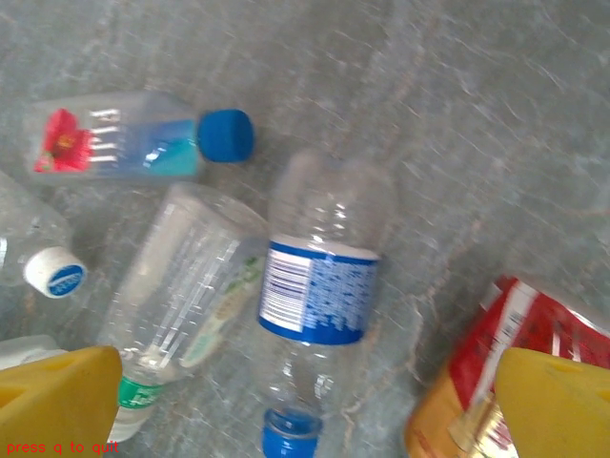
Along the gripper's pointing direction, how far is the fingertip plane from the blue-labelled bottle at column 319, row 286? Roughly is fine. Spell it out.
Seven centimetres.
